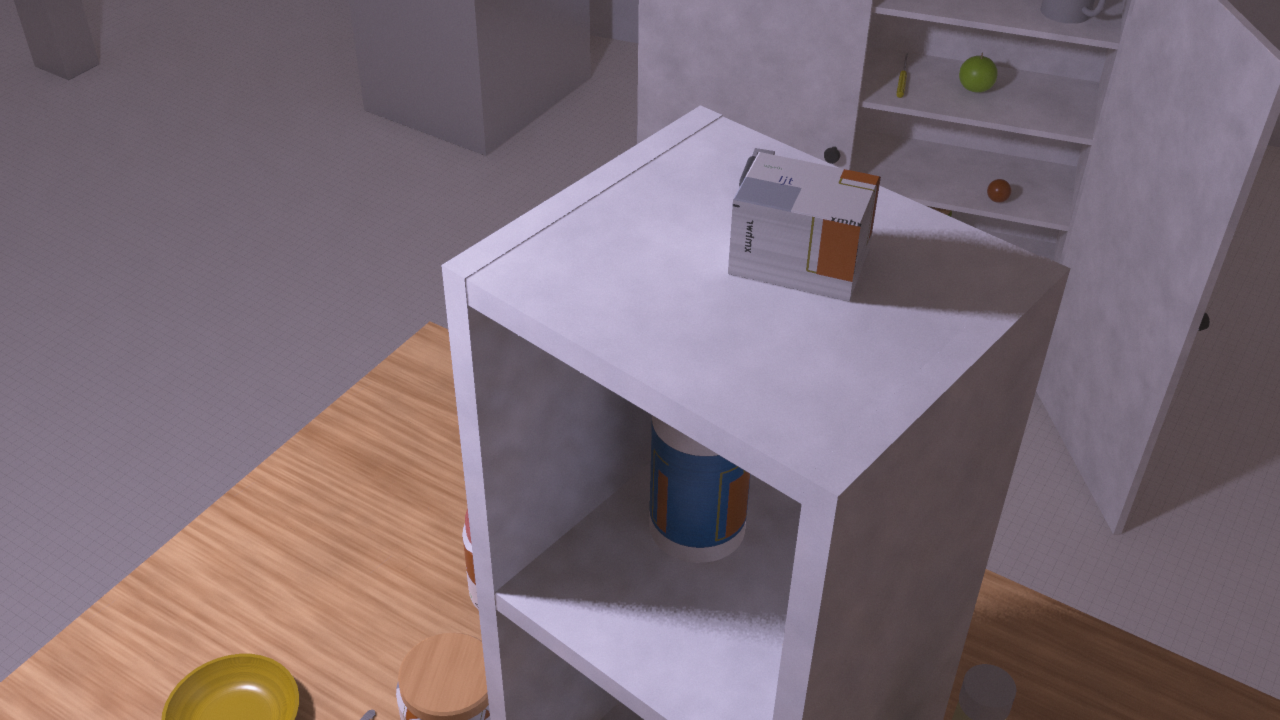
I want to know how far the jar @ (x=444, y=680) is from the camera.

Relative to the camera, the jar @ (x=444, y=680) sits at a depth of 1003 mm.

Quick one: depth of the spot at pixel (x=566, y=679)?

From the lens, the spot at pixel (x=566, y=679) is about 999 mm away.

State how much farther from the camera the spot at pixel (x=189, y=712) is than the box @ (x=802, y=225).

Subtracting the depth of the box @ (x=802, y=225) from that of the spot at pixel (x=189, y=712) gives 435 mm.

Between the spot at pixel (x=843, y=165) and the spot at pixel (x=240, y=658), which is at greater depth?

Of the spot at pixel (x=843, y=165) and the spot at pixel (x=240, y=658), the one sitting further away is the spot at pixel (x=843, y=165).

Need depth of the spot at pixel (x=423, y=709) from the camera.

Relative to the camera, the spot at pixel (x=423, y=709) sits at a depth of 984 mm.

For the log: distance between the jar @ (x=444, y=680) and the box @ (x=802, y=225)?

Between the jar @ (x=444, y=680) and the box @ (x=802, y=225), the distance is 514 mm.

